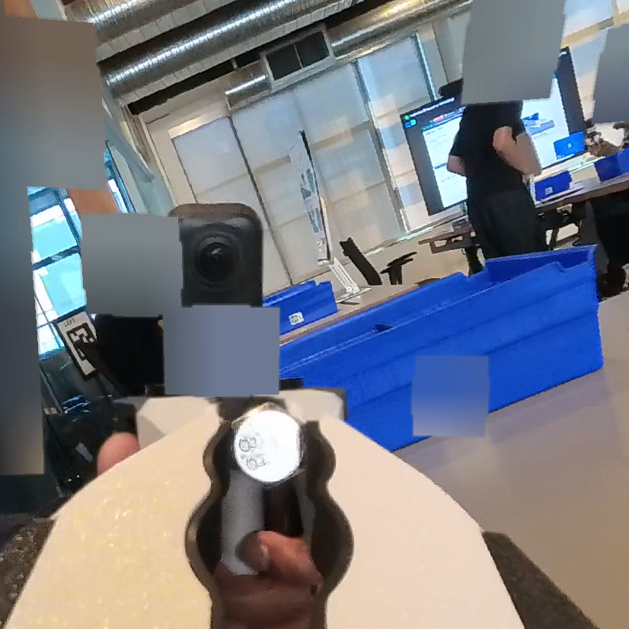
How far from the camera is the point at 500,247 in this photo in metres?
3.908

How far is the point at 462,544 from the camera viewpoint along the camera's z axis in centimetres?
8.9

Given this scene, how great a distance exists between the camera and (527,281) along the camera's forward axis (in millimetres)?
536

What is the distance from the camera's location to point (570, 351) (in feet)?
1.813

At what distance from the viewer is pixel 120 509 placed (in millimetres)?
90

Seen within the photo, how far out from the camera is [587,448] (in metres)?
0.411

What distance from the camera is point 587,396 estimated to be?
0.508 meters

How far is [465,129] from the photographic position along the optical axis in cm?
379.4

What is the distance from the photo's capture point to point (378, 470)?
0.106 metres
